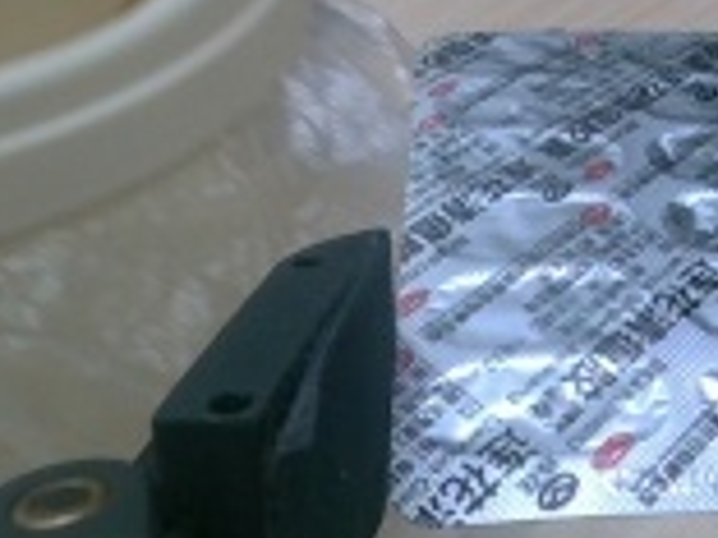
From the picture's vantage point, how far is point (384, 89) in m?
0.197

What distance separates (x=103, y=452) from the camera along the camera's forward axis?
0.586ft

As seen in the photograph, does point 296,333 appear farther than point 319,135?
No

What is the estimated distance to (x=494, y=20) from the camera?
1.368ft

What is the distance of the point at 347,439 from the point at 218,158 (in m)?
0.100

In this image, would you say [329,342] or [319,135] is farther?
[319,135]

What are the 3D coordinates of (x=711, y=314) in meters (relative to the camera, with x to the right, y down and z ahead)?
(0.039, 0.005, 0.106)

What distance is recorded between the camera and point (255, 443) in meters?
0.071

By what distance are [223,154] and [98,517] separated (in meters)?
0.115

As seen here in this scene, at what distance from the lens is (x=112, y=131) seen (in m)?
0.161

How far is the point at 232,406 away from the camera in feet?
0.245

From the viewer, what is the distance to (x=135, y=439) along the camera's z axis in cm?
17.7

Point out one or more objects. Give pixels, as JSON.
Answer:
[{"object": "silver blister pack", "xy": [651, 278]}]

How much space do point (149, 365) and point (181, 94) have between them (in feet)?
0.146

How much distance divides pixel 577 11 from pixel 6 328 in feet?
1.026

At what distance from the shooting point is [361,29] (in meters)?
0.209

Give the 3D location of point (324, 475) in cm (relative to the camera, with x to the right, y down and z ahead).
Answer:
(-0.2, 1.6, 8.0)
